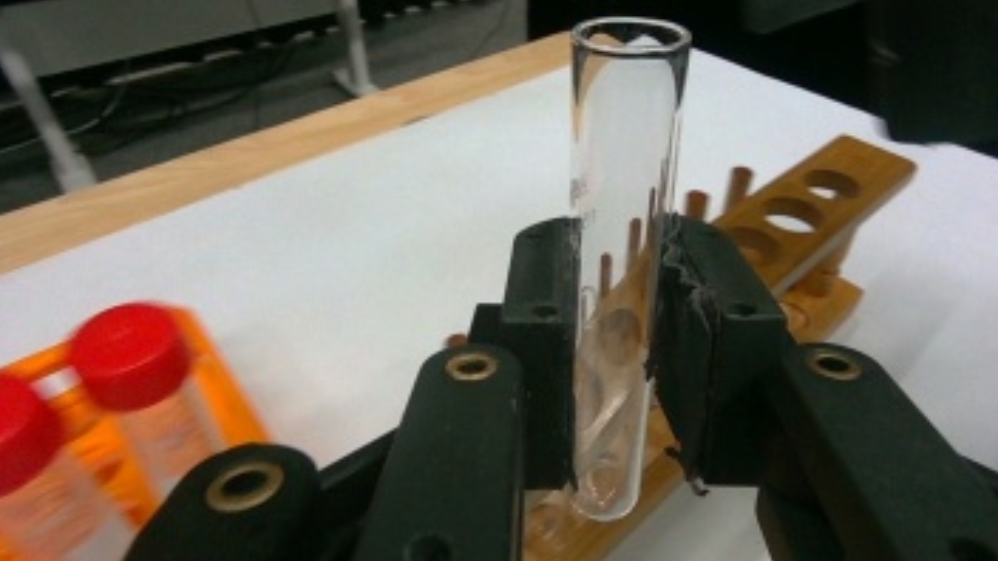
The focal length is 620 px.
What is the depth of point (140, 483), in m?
0.175
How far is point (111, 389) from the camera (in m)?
0.114
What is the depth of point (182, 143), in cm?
156.3
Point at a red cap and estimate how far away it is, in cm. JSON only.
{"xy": [9, 426], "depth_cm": 10.1}
